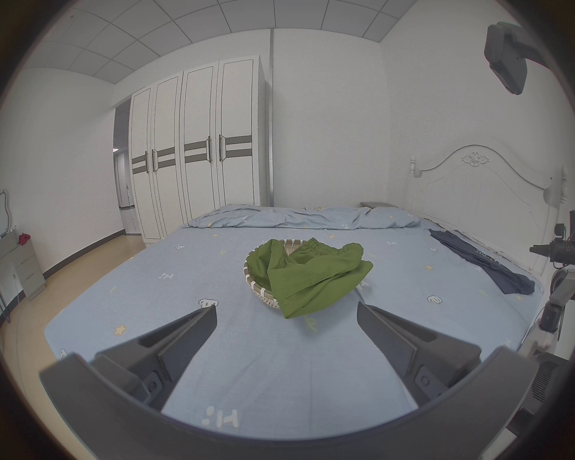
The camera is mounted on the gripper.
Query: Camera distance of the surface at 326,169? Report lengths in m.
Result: roughly 1.80 m
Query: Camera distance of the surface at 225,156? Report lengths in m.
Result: roughly 1.27 m
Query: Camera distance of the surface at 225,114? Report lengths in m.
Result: roughly 1.15 m
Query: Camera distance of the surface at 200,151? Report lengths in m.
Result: roughly 1.25 m
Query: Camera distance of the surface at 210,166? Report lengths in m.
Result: roughly 1.30 m
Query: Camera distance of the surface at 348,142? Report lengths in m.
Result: roughly 1.69 m
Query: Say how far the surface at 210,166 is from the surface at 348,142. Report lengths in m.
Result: roughly 1.60 m
